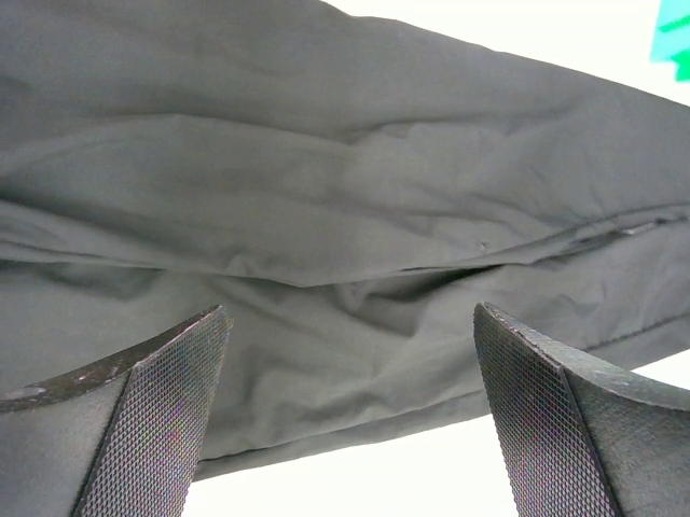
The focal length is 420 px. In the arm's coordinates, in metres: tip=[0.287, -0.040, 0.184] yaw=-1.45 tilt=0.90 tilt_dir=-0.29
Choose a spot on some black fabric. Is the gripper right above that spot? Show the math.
Black fabric: pixel (341, 178)
Where the gripper would land: (244, 270)
Error right in the image ≈ 0.080 m
Error up in the image ≈ 0.068 m
Image right, in the arm's axes = (cos(yaw), sin(yaw)) = (cos(-1.45), sin(-1.45)) = (0.121, -0.993)
Image up, in the arm's axes = (-sin(yaw), cos(yaw)) = (0.993, 0.121)
Move = error right × image right + error up × image up = 0.080 × (0.121, -0.993) + 0.068 × (0.993, 0.121) = (0.077, -0.071) m
Target = tip + move = (0.287, -0.040) + (0.077, -0.071) = (0.364, -0.111) m
Distance to move = √(0.077² + (-0.071)²) = 0.105 m
Lined up (within 0.02 m)? 0.105 ≥ 0.02, so no
